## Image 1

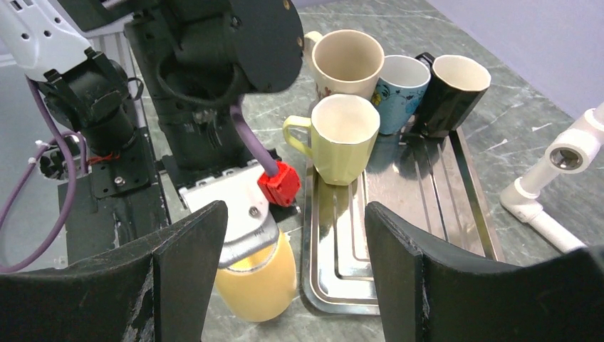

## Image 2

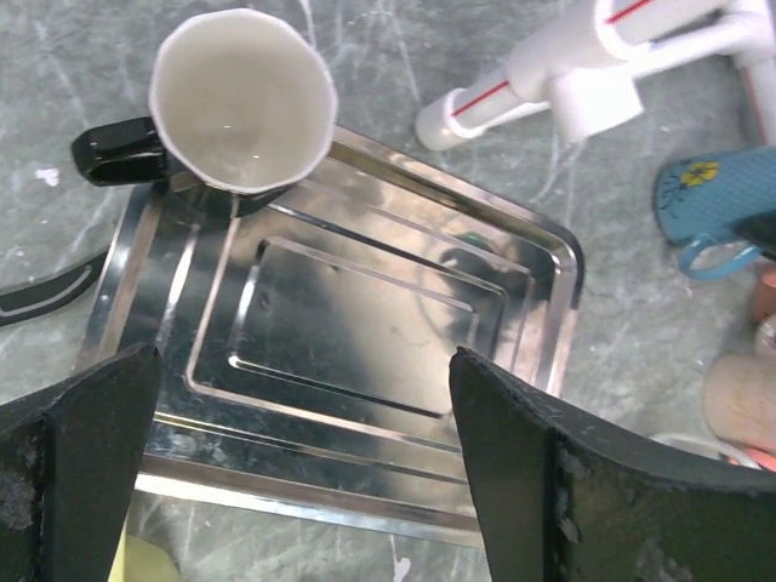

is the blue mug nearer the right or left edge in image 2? right
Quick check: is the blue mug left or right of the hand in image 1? right
